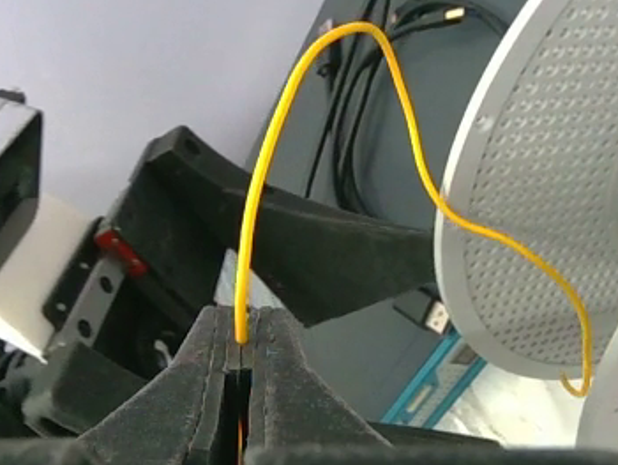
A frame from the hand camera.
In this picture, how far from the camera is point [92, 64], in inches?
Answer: 24.0 inches.
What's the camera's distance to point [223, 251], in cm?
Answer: 27.1 centimeters.
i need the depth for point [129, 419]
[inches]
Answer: 3.3 inches.
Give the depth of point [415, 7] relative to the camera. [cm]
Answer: 42.6 centimeters.
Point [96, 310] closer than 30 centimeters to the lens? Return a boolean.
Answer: True
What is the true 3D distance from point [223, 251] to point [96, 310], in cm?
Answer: 7.2 centimeters.
